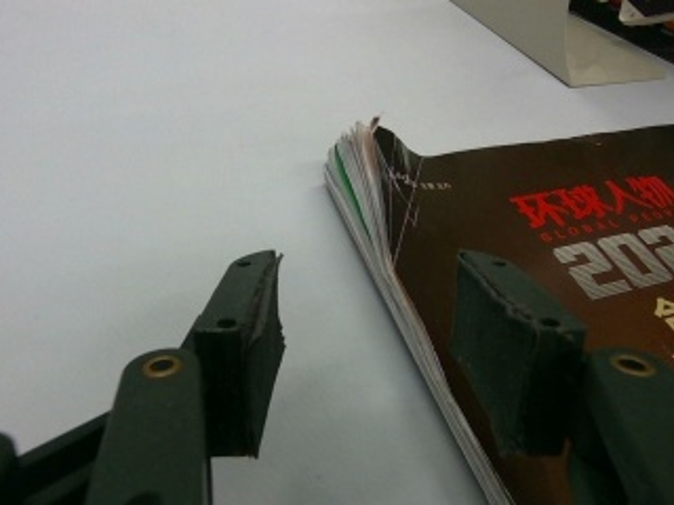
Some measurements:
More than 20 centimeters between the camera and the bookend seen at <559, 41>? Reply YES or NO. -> YES.
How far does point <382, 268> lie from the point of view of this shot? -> 14.3 centimeters.
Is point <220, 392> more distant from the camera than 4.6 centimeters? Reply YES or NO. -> YES.
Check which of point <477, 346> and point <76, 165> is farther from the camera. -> Point <76, 165>.
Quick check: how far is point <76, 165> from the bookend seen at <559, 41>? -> 26.3 centimeters.
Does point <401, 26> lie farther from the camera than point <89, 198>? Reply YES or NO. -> YES.
